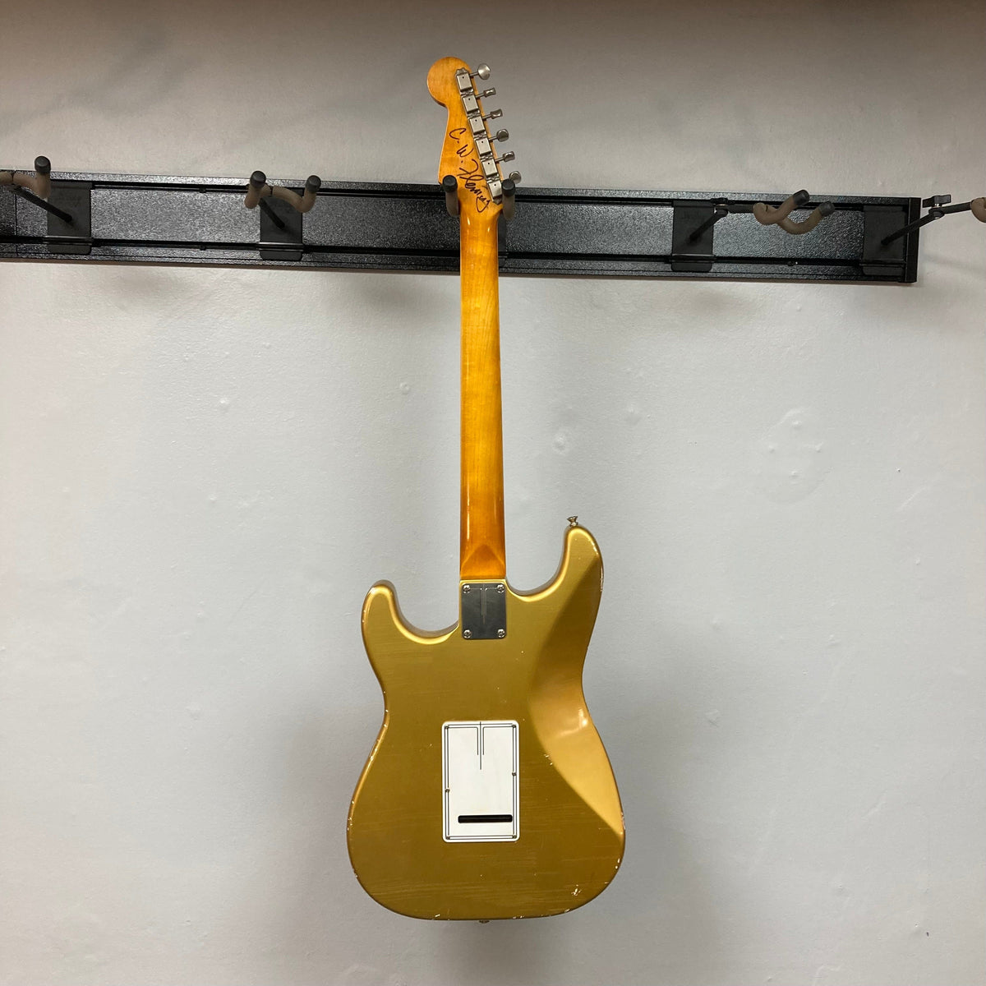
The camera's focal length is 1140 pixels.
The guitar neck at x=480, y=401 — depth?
4.3 ft
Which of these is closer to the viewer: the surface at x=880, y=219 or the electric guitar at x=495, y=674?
The electric guitar at x=495, y=674
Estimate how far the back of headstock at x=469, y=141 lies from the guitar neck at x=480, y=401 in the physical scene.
1.0 ft
